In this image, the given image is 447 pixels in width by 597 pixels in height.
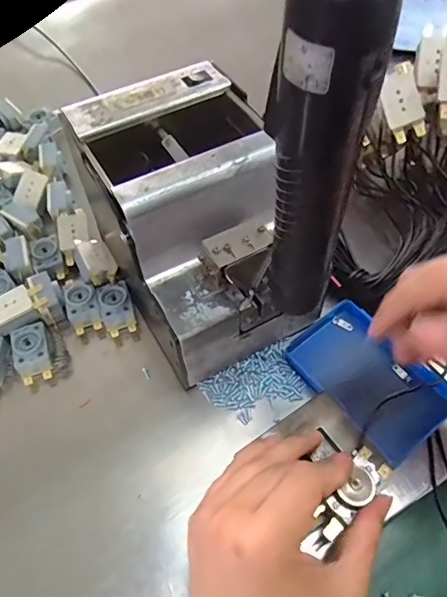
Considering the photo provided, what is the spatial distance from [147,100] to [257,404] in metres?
0.24

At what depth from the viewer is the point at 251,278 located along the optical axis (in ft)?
1.04

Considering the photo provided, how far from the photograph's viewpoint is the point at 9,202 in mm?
462

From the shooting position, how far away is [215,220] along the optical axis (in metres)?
0.33

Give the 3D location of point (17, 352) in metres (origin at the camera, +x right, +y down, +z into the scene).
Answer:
(-0.160, 0.042, 0.365)

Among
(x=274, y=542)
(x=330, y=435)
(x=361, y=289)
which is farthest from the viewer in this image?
(x=361, y=289)

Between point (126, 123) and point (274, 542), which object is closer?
point (274, 542)

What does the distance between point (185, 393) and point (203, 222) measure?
0.13 meters

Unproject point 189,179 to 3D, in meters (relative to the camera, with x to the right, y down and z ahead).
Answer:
(-0.021, -0.073, 0.288)

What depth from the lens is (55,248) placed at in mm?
427

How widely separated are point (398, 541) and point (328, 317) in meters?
0.17

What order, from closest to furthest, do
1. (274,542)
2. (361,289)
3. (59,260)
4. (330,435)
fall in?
(274,542) → (330,435) → (361,289) → (59,260)

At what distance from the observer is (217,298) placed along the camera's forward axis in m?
0.32

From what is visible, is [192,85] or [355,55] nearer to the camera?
[355,55]

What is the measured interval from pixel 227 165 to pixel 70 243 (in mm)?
200

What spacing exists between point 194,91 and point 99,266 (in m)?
0.16

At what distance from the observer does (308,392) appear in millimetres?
359

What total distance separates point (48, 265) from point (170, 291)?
160 millimetres

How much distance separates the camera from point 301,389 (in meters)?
0.36

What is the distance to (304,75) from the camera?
6.57 inches

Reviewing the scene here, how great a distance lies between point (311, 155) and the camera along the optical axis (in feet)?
0.66

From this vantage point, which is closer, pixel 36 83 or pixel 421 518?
pixel 421 518

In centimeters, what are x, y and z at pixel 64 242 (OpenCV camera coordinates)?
(-14.5, -5.1, 43.0)
